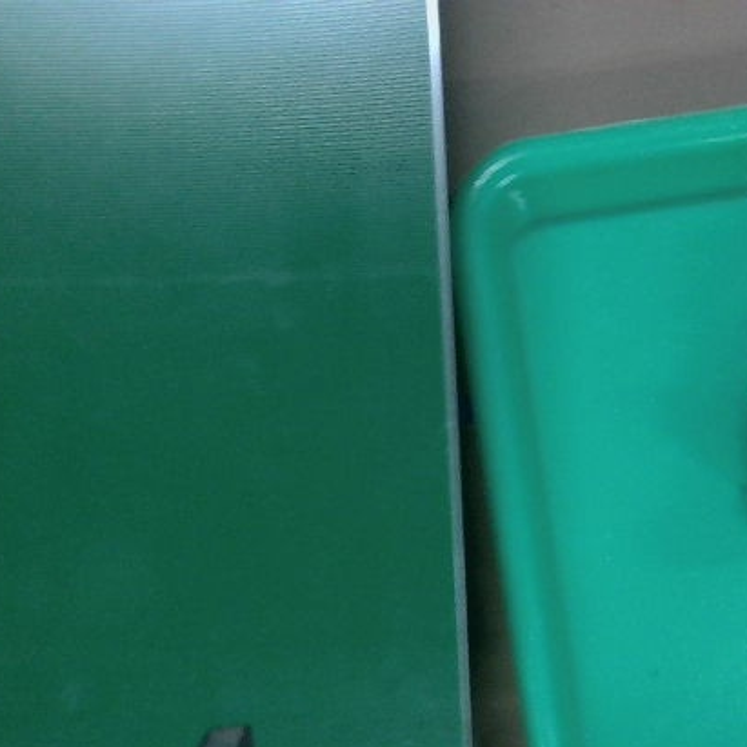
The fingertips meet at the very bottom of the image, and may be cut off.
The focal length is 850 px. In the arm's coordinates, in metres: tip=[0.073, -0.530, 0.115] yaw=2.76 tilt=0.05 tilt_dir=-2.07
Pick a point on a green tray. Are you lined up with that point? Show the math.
Green tray: at (635, 255)
Where the gripper would land: (479, 588)
Offset right in the picture ≈ 0.051 m
Offset up in the picture ≈ 0.107 m
Picture right, in the arm's axes = (cos(yaw), sin(yaw)) = (cos(2.76), sin(2.76)) = (-0.928, 0.372)
Picture up, in the arm's axes = (-sin(yaw), cos(yaw)) = (-0.372, -0.928)
Move = offset right * picture right + offset up * picture up = 0.051 * (-0.928, 0.372) + 0.107 * (-0.372, -0.928) = (-0.087, -0.080) m
New position = tip + move = (0.073, -0.530) + (-0.087, -0.080) = (-0.014, -0.610) m
Length of the move = sqrt((-0.087)^2 + (-0.080)^2) = 0.118 m
Lined up (within 0.02 m)? 0.118 >= 0.02, so no
